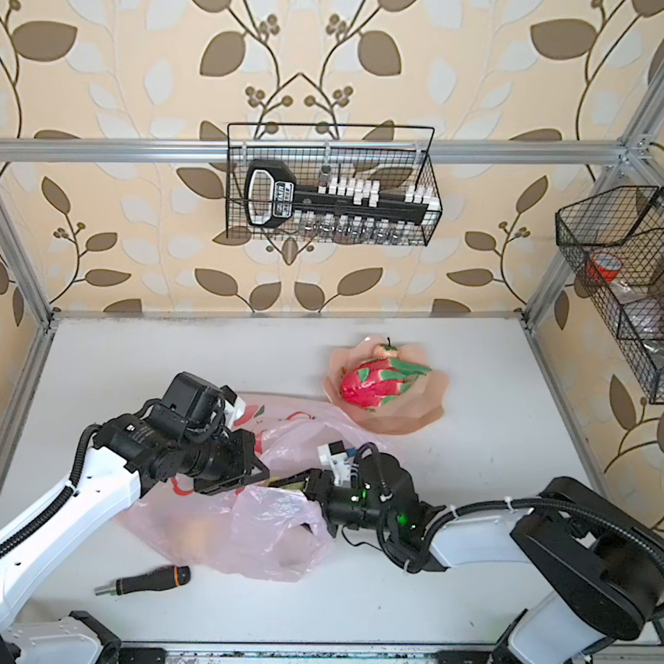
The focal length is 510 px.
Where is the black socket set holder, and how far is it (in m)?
(275, 196), 0.856 m
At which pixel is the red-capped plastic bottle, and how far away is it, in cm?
(651, 292), 84.0 cm
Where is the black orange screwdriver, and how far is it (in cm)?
(175, 575), 81.9 cm
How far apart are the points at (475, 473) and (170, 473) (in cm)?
64.5
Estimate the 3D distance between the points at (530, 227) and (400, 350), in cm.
37.1
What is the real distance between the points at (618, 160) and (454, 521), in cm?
75.8
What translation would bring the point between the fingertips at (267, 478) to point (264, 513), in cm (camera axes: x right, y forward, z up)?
-0.5, -5.4, -3.6
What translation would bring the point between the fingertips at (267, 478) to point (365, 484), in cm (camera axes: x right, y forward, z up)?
13.1, -6.4, 0.5
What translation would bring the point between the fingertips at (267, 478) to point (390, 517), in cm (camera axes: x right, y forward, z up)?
16.5, -6.2, -4.0
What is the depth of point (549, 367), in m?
1.184
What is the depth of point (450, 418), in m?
1.057
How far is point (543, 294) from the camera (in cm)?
118.7
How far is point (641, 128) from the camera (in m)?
0.883
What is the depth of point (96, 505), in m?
0.494
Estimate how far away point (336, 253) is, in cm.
112.7
